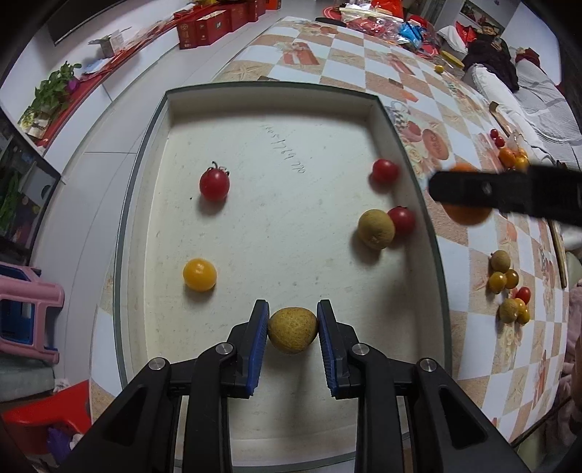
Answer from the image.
**Question:** Does the red tomato @ (x=401, y=219) fall at a range of less than 3 in from the camera?
**Answer:** no

**Question:** What's the depth to the small tan fruit @ (x=293, y=330) (inches)?
**Answer:** 4.1

**Question:** dist the tray @ (x=269, y=95) to the spot at pixel (x=263, y=160) (inches)?
**Answer:** 2.8

**Question:** What's farther from the viewpoint: the spot at pixel (x=213, y=303) or the spot at pixel (x=263, y=160)?
**Answer:** spot at pixel (x=263, y=160)

**Question:** depth from camera for the tray @ (x=269, y=95)
(in inches)
**Answer:** 6.9

**Question:** Which of these is closer to the viewer: the spot at pixel (x=241, y=123) or the spot at pixel (x=185, y=306)?
**Answer:** spot at pixel (x=185, y=306)

**Question:** Could you tell me how far apart the small tan fruit @ (x=293, y=330) and the red tomato @ (x=401, y=219) really are (inches)?
**Answer:** 4.4

**Question:** How far off is the checkered tablecloth @ (x=484, y=247) from whoever took this picture (inches)?
**Answer:** 7.1

